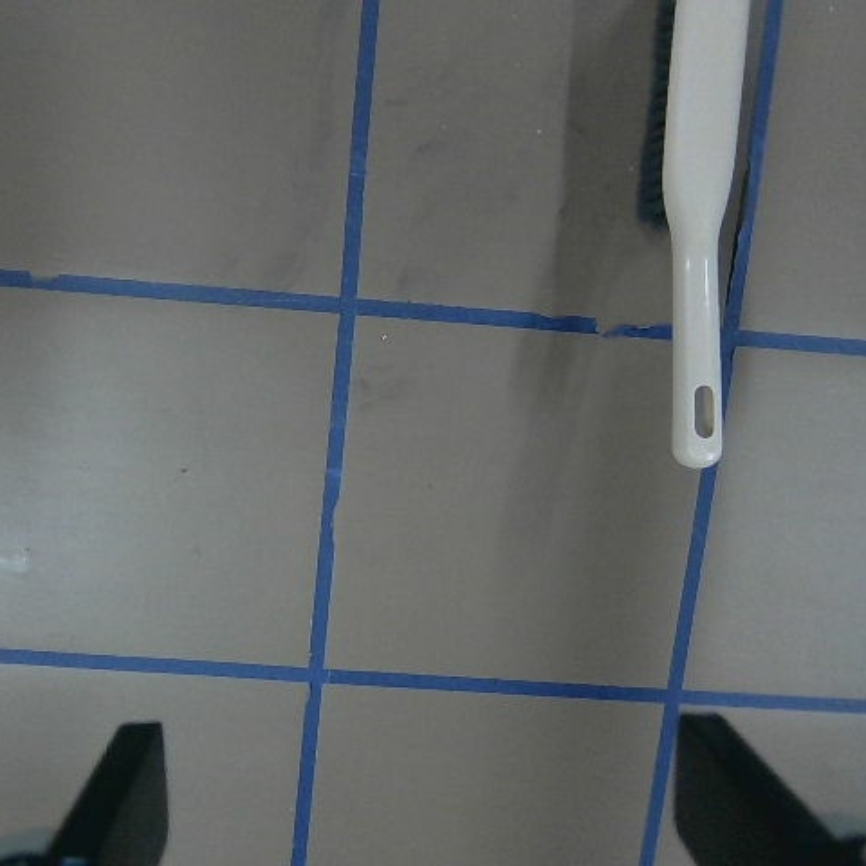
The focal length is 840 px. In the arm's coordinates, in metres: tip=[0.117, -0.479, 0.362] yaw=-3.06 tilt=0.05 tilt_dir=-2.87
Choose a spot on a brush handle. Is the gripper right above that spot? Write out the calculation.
Brush handle: pixel (709, 215)
Where the gripper would land: (351, 474)
Error right in the image ≈ 0.193 m
Error up in the image ≈ 0.143 m
Image right, in the arm's axes = (cos(yaw), sin(yaw)) = (cos(-3.06), sin(-3.06)) = (-0.997, -0.082)
Image up, in the arm's axes = (-sin(yaw), cos(yaw)) = (0.082, -0.997)
Move = error right × image right + error up × image up = 0.193 × (-0.997, -0.082) + 0.143 × (0.082, -0.997) = (-0.181, -0.158) m
Target = tip + move = (0.117, -0.479) + (-0.181, -0.158) = (-0.064, -0.637) m
Length of the move = √((-0.181)² + (-0.158)²) = 0.240 m
Lined up (within 0.02 m)? 0.240 ≥ 0.02, so no
